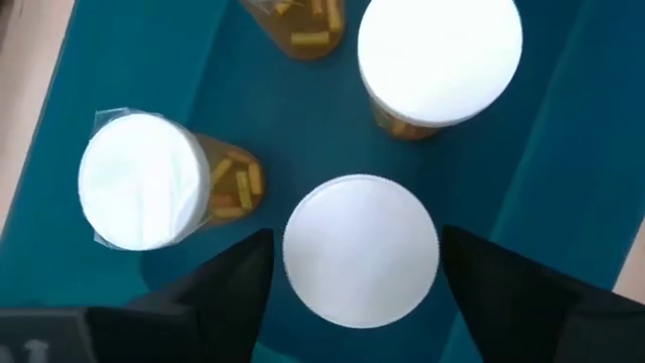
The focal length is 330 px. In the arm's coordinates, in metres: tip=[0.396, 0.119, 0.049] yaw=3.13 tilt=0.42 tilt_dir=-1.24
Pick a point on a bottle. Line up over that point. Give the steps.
Bottle: at (360, 264)
Spot straight below the gripper: (355, 241)
Error right in the picture ≈ 0.002 m
Error up in the picture ≈ -0.005 m
Picture right, in the arm's axes = (cos(yaw), sin(yaw)) = (cos(3.13), sin(3.13)) = (-1.000, 0.012)
Picture up, in the arm's axes = (-sin(yaw), cos(yaw)) = (-0.012, -1.000)
Move = error right · picture right + error up · picture up = 0.002 · (-1.000, 0.012) + (-0.005) · (-0.012, -1.000) = (-0.002, 0.005) m
Target = tip + move = (0.396, 0.119) + (-0.002, 0.005) = (0.394, 0.124) m
Length of the move = √((-0.002)² + 0.005²) = 0.005 m
Lined up before the move (within 0.02 m)? 0.005 < 0.02, so yes
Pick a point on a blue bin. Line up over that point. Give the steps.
Blue bin: at (574, 151)
Spot straight below the gripper: (355, 241)
Error right in the picture ≈ 0.085 m
Error up in the picture ≈ 0.032 m
Picture right, in the arm's axes = (cos(yaw), sin(yaw)) = (cos(3.13), sin(3.13)) = (-1.000, 0.012)
Picture up, in the arm's axes = (-sin(yaw), cos(yaw)) = (-0.012, -1.000)
Move = error right · picture right + error up · picture up = 0.085 · (-1.000, 0.012) + 0.032 · (-0.012, -1.000) = (-0.085, -0.031) m
Target = tip + move = (0.396, 0.119) + (-0.085, -0.031) = (0.311, 0.088) m
Length of the move = √((-0.085)² + (-0.031)²) = 0.090 m
Lined up before the move (within 0.02 m)? 0.090 ≥ 0.02, so no
